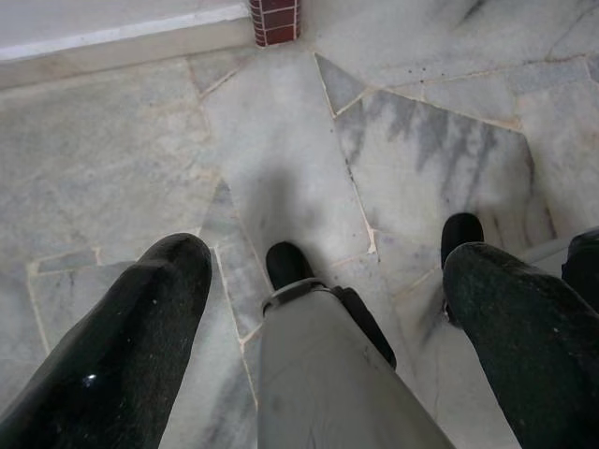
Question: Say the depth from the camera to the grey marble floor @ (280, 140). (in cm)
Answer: 65.7 cm

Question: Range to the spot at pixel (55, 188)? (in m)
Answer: 0.644 m

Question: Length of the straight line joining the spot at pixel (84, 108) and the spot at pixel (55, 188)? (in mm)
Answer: 146 mm

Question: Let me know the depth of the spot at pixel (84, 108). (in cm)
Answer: 64.2 cm

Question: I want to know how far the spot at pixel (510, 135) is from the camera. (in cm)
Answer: 67.4 cm

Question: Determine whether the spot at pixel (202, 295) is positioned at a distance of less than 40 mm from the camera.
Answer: no

